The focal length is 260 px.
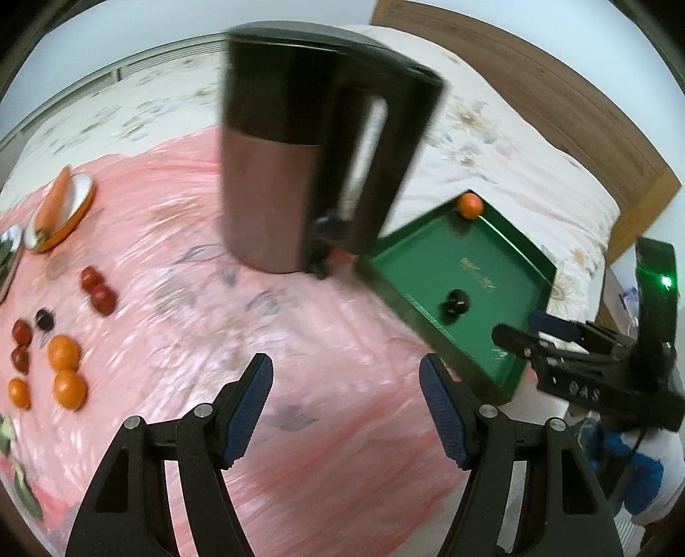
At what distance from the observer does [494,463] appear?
50 millimetres

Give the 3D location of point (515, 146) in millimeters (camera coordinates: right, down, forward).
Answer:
(486, -404, 547)

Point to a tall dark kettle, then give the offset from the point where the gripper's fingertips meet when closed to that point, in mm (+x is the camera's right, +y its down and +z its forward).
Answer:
(308, 163), offset (-26, -129, 49)

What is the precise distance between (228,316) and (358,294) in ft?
0.442

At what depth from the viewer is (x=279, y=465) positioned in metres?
0.169

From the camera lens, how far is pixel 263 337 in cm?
23.0

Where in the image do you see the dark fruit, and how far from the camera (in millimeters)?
[456,303], 269 millimeters

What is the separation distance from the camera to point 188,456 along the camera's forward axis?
5.1 cm

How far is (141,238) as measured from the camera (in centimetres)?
25.3

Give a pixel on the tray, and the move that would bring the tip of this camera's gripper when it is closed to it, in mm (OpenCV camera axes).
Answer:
[433, 256], offset (117, -77, 201)

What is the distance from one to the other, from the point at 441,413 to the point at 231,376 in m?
0.181

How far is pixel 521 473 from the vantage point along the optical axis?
18.2 cm

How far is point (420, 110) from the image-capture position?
109mm

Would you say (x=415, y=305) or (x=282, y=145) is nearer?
(x=282, y=145)

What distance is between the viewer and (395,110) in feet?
0.360

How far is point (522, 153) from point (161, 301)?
85.3cm

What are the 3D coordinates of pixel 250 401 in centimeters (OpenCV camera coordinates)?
(-3.4, 4.1, 8.6)

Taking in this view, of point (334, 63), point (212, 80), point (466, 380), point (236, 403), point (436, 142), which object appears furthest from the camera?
point (212, 80)

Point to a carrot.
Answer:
[59, 205]

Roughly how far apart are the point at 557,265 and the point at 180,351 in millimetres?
595

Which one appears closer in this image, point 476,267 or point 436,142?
point 476,267

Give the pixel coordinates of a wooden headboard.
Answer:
(556, 107)
